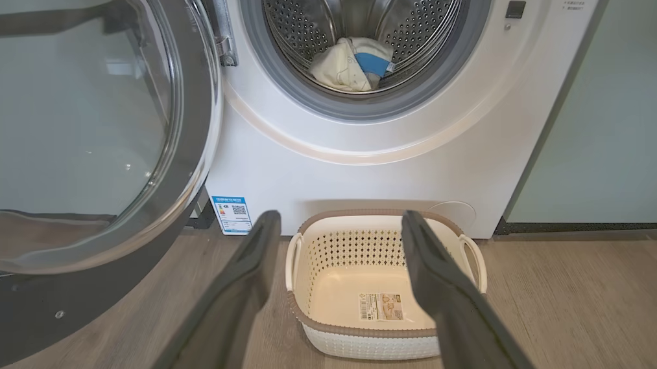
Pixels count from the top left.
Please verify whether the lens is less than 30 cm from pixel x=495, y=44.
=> no
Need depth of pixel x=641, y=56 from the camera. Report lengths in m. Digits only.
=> 0.405
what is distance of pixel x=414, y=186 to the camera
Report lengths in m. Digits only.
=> 0.588
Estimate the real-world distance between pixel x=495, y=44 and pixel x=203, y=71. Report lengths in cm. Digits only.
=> 38.0
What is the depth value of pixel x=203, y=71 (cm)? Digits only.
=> 32.9
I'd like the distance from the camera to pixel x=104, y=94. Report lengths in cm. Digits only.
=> 30.9
